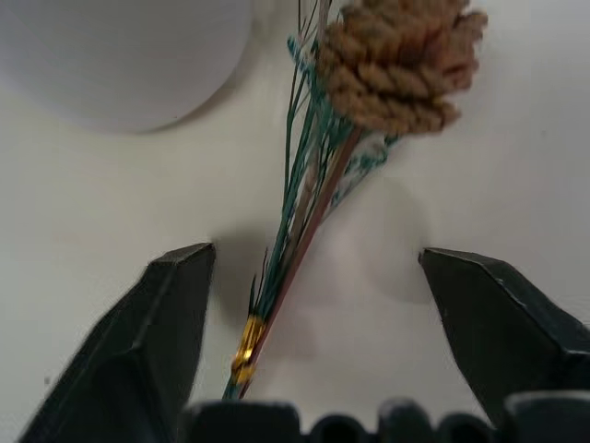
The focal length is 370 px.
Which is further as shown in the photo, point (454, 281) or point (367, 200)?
point (367, 200)

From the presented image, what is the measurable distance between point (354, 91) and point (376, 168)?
0.043 m

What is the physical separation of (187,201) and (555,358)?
10.7 centimetres

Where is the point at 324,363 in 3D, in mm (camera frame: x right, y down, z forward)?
(11, 46, 118)

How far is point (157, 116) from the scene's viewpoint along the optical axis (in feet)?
0.402

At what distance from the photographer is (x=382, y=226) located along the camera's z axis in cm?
12.3

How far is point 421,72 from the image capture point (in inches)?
3.28

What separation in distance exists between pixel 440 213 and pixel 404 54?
0.059 m

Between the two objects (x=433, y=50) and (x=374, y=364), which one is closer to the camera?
(x=433, y=50)

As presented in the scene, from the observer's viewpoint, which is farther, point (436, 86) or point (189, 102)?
point (189, 102)

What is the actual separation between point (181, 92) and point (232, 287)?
2.67 inches

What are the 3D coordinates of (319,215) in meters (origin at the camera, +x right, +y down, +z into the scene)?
(0.009, -0.002, 0.107)

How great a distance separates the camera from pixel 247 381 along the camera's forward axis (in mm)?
109

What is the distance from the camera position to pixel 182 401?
73 millimetres

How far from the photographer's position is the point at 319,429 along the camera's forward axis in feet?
0.192

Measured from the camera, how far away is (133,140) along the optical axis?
12.4cm

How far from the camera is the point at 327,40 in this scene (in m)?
0.084

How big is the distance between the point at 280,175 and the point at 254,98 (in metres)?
0.029

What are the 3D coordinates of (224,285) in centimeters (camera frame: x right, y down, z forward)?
(-2.1, 2.1, 11.8)

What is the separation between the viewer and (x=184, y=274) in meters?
0.080

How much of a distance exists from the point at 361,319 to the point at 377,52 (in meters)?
0.080
